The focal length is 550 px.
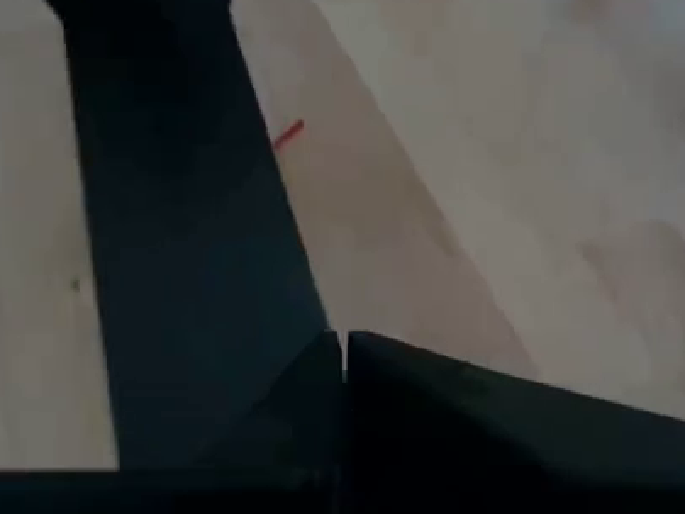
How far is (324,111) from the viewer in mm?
251

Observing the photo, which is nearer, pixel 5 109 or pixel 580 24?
pixel 5 109

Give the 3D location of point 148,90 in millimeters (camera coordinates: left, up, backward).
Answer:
(54, 46, -148)

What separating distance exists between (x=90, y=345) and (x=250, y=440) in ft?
0.481

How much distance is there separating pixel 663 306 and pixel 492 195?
7.4 cm

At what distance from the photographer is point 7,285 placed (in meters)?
0.195

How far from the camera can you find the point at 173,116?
0.473ft

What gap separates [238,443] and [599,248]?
0.196 m

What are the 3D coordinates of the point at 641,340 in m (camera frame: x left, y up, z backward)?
(-0.105, -0.029, -0.202)

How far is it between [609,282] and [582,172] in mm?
53

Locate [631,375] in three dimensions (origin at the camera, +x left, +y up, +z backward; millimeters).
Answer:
(-98, -41, -195)

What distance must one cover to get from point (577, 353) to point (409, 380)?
14.3 centimetres

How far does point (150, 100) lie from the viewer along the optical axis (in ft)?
0.480

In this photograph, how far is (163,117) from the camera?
143mm

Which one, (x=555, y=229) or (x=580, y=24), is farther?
(x=580, y=24)

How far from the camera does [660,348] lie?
0.201 meters

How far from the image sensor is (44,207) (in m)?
0.214

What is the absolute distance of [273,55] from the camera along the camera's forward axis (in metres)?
0.269

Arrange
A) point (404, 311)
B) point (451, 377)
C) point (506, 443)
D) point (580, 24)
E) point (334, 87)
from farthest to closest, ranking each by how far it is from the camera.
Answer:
1. point (580, 24)
2. point (334, 87)
3. point (404, 311)
4. point (451, 377)
5. point (506, 443)

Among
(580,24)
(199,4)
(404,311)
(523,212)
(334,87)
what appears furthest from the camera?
(580,24)

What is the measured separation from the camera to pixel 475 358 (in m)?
0.194
